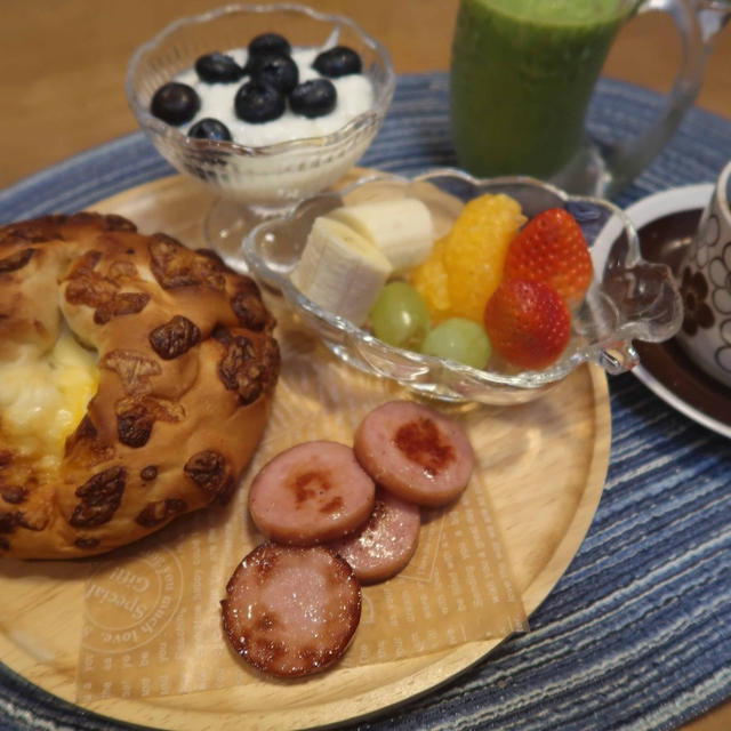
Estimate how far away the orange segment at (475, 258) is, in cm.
47.0
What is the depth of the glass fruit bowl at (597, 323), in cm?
46.9
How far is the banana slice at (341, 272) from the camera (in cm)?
45.9
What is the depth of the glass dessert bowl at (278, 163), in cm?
50.8
